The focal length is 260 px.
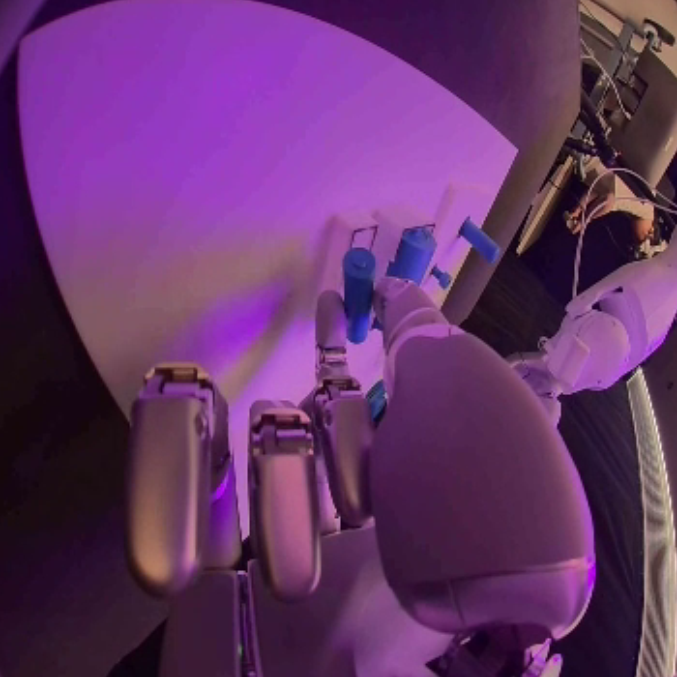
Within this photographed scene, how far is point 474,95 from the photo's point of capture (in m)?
0.133

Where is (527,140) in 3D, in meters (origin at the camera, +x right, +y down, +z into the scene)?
(0.230, -0.215, 0.245)

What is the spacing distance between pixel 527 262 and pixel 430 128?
2442mm

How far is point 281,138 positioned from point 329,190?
1.29 inches

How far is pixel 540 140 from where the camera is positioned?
0.282 metres

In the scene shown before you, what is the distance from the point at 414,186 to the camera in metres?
0.149

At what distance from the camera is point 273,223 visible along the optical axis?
101mm

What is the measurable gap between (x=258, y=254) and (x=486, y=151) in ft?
0.688

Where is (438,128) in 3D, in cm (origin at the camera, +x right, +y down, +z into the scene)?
(5.5, -10.2, 13.0)

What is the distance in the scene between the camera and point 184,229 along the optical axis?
0.250 feet

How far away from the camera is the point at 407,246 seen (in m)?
0.138

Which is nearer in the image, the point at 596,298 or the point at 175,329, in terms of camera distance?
the point at 175,329

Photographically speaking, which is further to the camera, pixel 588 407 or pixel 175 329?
pixel 588 407

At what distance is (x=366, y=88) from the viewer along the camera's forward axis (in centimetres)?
8.9

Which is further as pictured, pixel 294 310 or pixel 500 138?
pixel 500 138

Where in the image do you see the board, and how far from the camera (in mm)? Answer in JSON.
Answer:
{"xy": [215, 163], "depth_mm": 72}

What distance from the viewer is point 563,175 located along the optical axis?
1.086 metres

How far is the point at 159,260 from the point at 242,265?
3.3 centimetres
